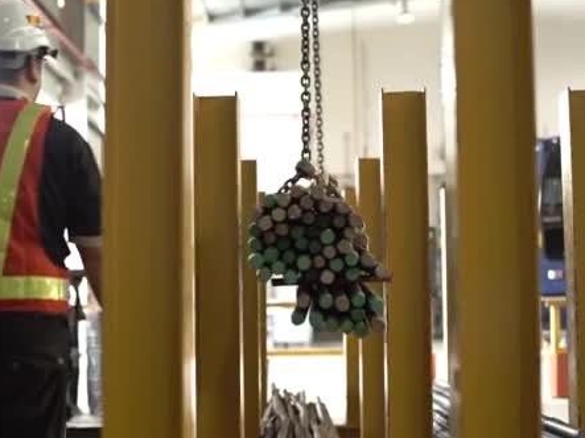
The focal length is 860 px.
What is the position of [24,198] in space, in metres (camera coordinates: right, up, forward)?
(-0.70, 0.05, 2.20)

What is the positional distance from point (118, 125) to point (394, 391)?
240 centimetres

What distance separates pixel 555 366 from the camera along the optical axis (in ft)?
27.6

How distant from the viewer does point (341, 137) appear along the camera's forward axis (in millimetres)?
14448

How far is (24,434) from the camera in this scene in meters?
2.17

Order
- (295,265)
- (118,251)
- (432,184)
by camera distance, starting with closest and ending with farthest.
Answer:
(118,251), (295,265), (432,184)

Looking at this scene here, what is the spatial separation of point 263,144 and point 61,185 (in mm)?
11639

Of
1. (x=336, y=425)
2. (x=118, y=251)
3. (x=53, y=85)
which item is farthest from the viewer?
(x=53, y=85)

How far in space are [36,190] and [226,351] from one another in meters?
1.16

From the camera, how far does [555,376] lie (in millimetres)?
8378

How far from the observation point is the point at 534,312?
1.92 metres

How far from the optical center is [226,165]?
343cm

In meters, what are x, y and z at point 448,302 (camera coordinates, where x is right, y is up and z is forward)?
(0.38, -0.21, 2.13)

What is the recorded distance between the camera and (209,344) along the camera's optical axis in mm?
3138

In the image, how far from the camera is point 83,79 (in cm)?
961

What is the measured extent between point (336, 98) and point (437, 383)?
9.32 m

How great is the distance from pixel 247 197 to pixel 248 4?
9.41 meters

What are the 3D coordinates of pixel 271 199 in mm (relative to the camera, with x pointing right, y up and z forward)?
(-68, 62, 2765)

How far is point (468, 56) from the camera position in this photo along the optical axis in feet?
6.45

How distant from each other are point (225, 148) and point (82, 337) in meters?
2.94

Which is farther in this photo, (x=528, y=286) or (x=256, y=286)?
(x=256, y=286)

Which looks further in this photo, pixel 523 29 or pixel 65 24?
pixel 65 24

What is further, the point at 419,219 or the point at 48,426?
the point at 419,219
